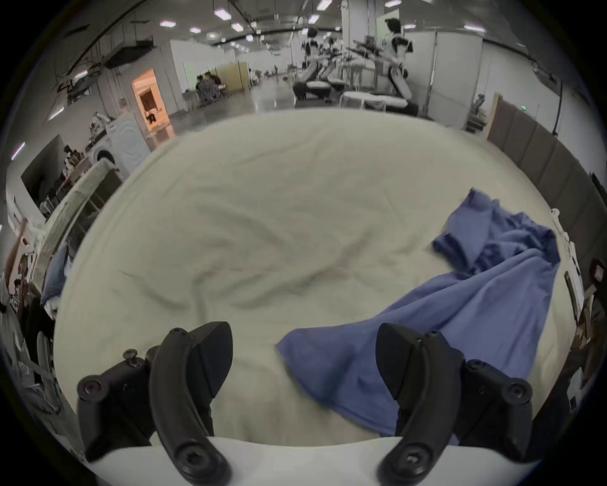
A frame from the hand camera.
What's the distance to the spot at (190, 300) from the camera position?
Judging by eye, the spot at (190, 300) is 16.9 cm from the camera.
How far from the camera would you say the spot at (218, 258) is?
The image puts the spot at (218, 258) at a depth of 20.1 cm.
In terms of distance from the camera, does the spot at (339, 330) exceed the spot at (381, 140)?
No
